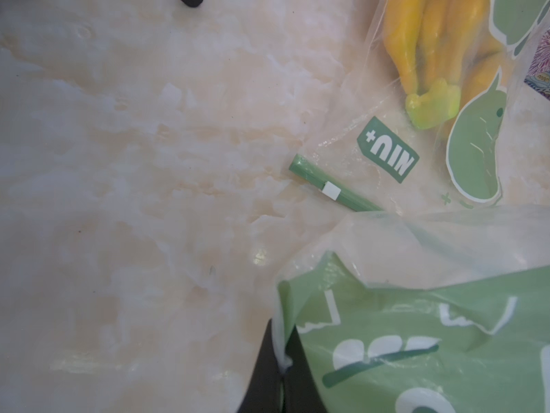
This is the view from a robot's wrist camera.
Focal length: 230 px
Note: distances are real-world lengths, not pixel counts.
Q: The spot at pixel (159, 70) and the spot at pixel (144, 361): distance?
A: 17.0 cm.
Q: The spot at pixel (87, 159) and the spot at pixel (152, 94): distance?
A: 5.5 cm.
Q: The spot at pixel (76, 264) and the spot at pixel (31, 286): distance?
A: 2.0 cm.
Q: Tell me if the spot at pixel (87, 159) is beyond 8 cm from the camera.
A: Yes.
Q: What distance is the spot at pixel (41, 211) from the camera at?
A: 12.7 cm.
